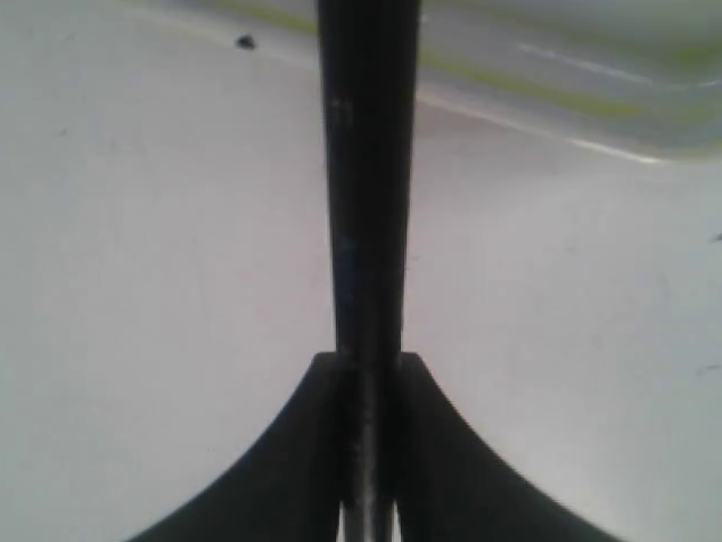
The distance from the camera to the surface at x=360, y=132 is 8.0 cm.
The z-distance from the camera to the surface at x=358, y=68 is 7.6 cm.
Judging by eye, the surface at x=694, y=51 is 11.7 cm from the camera.
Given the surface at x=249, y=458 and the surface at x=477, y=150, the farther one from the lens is the surface at x=477, y=150.
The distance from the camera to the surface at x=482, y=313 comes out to 17.0 cm.
